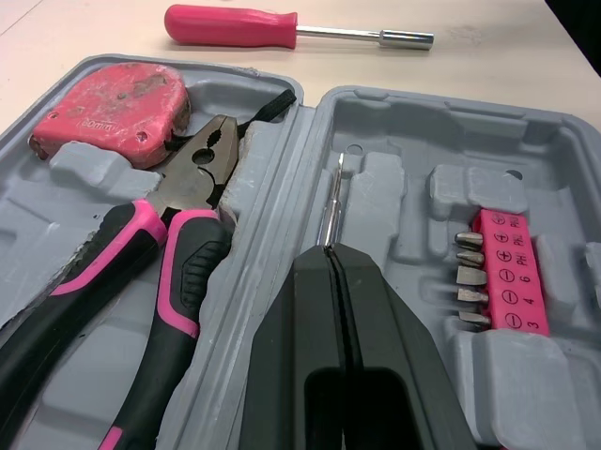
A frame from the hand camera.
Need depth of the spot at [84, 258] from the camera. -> 4.6 in
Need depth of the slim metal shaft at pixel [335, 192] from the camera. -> 5.4 in
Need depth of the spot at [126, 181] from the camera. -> 5.6 in
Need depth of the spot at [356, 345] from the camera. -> 2.4 in
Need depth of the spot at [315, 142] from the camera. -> 5.6 in
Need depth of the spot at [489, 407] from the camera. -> 3.4 in
